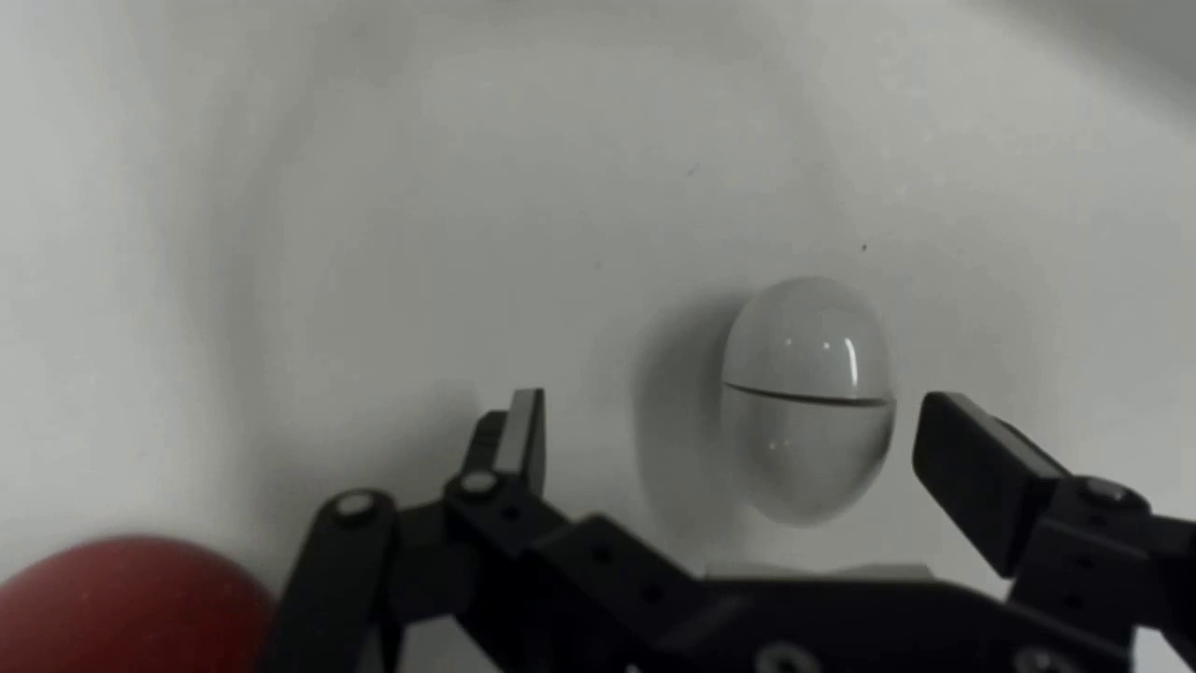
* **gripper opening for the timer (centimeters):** 4.0
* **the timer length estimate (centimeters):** 5.8
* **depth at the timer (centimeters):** 15.6
